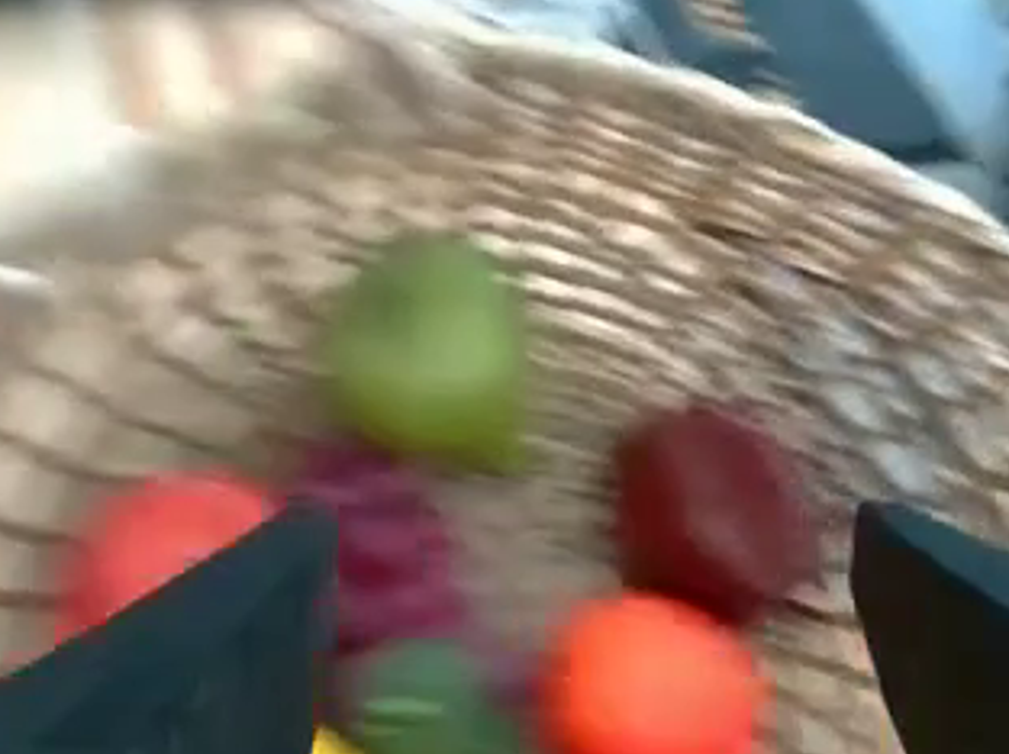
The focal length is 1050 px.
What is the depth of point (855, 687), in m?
0.337
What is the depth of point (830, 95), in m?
2.319
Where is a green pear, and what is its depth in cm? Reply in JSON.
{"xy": [430, 356], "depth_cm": 34.3}
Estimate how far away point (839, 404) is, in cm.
33.5
